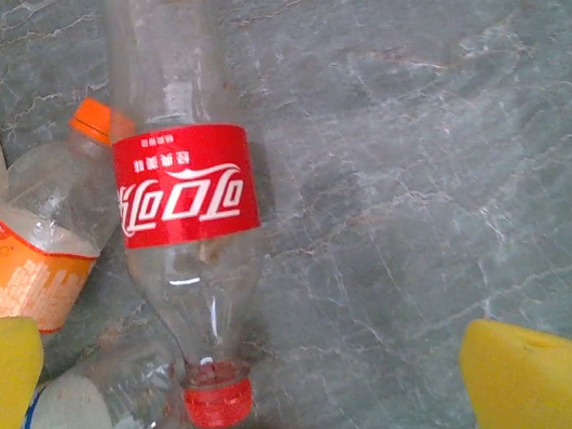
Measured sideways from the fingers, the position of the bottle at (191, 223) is 0.9 in to the left.
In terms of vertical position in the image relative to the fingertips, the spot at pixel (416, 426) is further down.
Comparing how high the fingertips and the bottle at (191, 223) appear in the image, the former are lower.
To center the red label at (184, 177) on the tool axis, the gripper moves 1.0 in to the left and 0.0 in up.
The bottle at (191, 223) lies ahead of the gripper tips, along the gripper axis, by 2.8 in.
